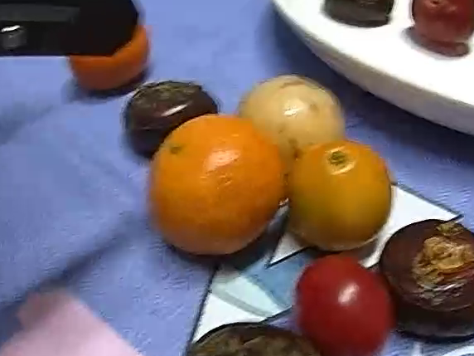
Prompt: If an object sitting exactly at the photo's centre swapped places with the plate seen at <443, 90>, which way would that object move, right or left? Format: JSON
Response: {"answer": "right"}

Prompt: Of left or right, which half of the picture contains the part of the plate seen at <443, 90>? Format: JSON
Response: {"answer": "right"}

